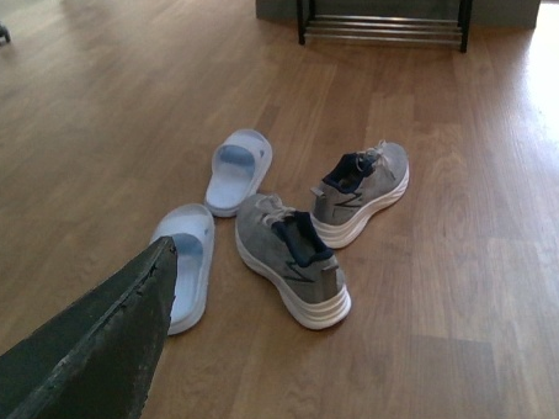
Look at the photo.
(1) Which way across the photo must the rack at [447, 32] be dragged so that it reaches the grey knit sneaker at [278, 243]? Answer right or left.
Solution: left
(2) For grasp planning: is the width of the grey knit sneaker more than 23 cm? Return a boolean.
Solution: False
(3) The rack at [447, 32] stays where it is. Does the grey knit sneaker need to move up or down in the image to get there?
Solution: up
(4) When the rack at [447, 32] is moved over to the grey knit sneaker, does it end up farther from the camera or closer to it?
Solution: closer
